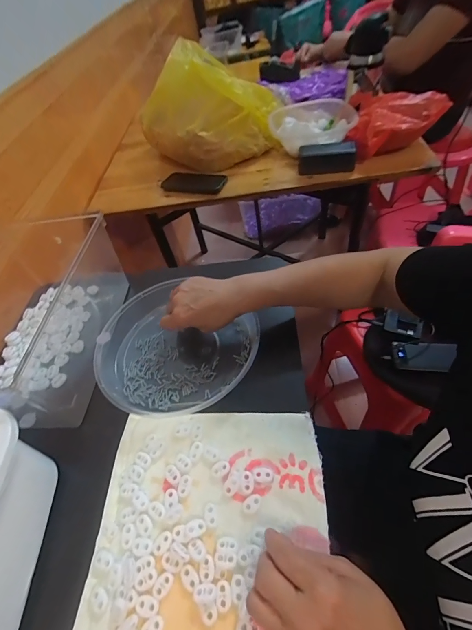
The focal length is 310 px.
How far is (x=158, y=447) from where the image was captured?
14.91 inches

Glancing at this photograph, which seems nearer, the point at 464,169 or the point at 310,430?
the point at 310,430

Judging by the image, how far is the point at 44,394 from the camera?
0.454 m

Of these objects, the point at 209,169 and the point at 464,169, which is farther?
the point at 464,169

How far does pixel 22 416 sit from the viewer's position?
0.428m

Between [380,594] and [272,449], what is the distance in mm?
154

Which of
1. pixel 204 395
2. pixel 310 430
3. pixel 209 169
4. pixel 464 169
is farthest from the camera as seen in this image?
pixel 464 169

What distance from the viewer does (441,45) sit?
1122 mm

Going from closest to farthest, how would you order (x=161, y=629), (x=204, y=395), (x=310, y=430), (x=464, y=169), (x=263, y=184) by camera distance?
(x=161, y=629) → (x=310, y=430) → (x=204, y=395) → (x=263, y=184) → (x=464, y=169)

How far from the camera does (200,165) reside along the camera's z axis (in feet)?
2.814

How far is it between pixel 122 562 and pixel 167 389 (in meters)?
0.191

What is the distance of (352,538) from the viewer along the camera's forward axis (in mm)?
523

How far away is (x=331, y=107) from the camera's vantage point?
0.907 meters

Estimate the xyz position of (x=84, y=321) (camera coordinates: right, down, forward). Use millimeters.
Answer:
(-263, 12, 545)

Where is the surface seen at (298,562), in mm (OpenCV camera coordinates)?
(51, 201, 252)

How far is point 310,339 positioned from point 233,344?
2.325ft

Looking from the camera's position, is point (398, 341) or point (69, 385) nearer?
point (69, 385)

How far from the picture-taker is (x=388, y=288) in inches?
16.11

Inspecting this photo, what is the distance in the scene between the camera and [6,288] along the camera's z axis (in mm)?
553

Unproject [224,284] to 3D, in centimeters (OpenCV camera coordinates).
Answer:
(-1.5, -4.1, 42.4)

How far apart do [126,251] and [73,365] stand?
2.493ft

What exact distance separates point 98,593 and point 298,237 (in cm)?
172.2

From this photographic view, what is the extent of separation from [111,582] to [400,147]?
973 mm
